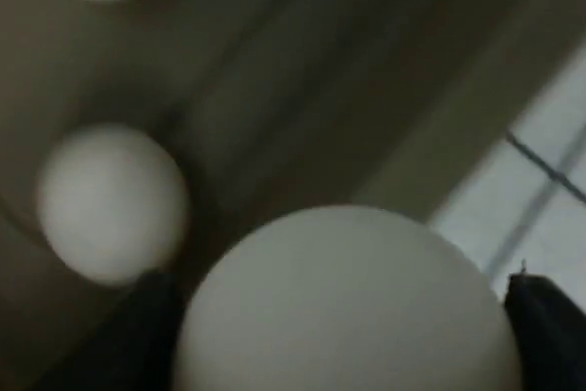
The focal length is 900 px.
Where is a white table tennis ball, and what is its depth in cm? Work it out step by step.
Position in the image: (348, 362)
Edges: (180, 336), (513, 336)
Size in pixels = 513 - 180 = 333 px
True size ~ 3.7 cm
Distance = focal length * true size / size in pixels = 900 * 3.7 / 333 = 10.0 cm
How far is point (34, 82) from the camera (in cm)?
24.5
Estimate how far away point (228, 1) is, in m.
0.248
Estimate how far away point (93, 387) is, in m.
0.086
